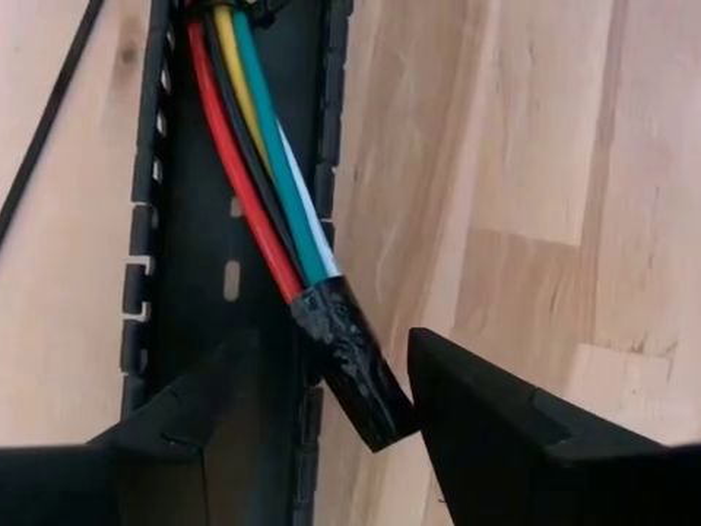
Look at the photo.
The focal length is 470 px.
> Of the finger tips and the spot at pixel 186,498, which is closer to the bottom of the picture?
the spot at pixel 186,498
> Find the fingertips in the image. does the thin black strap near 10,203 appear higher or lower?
higher
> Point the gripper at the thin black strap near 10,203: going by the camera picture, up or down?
up
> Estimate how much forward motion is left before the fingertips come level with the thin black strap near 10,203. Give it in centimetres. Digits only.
6
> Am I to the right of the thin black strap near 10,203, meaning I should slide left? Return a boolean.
true
